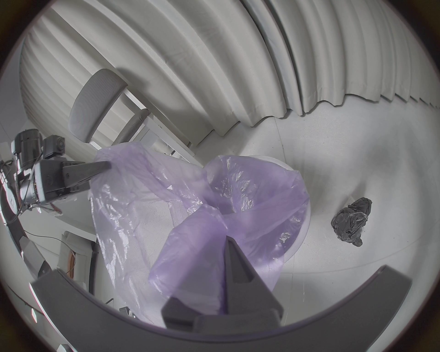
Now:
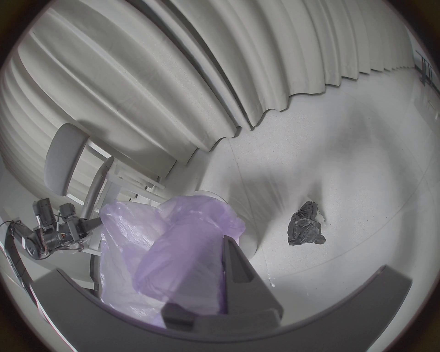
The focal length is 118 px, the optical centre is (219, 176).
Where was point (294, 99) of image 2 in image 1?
[349, 98]
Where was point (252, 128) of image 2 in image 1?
[303, 114]
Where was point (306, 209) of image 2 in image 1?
[359, 205]
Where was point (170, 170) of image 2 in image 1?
[203, 138]
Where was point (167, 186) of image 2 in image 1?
[197, 154]
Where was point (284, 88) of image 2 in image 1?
[344, 84]
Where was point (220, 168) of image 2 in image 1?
[262, 146]
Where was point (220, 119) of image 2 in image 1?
[274, 95]
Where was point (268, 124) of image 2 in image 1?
[320, 115]
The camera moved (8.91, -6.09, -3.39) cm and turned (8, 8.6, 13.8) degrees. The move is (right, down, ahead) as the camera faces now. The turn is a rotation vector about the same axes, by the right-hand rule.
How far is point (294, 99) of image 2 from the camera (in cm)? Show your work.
Match in image 1: (349, 98)
Lens distortion: too large to triangulate
Estimated depth ~ 56.9 cm
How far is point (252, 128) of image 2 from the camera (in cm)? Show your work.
Match in image 1: (303, 114)
Lens distortion: too large to triangulate
Estimated depth ~ 64.5 cm
